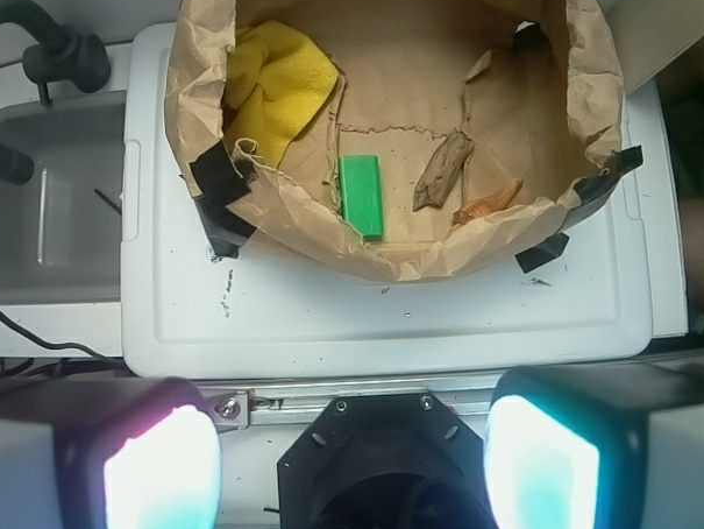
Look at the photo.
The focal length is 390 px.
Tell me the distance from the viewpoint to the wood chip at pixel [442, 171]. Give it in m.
0.281
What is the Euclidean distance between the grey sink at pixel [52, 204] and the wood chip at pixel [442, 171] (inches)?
14.6
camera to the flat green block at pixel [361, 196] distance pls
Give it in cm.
27.8
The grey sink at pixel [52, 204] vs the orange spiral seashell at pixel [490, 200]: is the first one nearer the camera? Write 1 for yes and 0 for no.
0
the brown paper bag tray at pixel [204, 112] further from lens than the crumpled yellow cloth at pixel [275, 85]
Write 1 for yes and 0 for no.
0
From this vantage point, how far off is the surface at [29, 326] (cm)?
29.2
